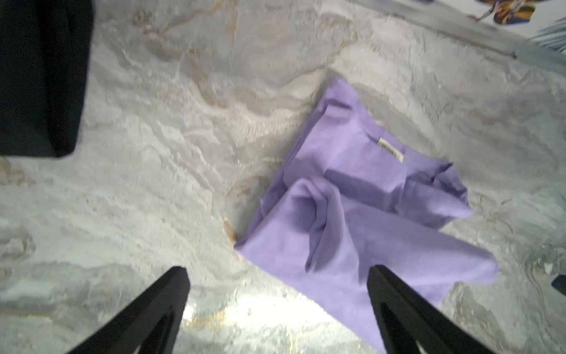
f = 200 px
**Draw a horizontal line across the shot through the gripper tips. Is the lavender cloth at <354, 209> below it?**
No.

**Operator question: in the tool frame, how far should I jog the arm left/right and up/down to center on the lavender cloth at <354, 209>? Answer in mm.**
You'd move 80 millimeters to the right and 43 millimeters down.

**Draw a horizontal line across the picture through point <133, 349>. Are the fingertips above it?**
Yes.

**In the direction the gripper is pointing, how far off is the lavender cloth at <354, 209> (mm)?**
About 104 millimeters.

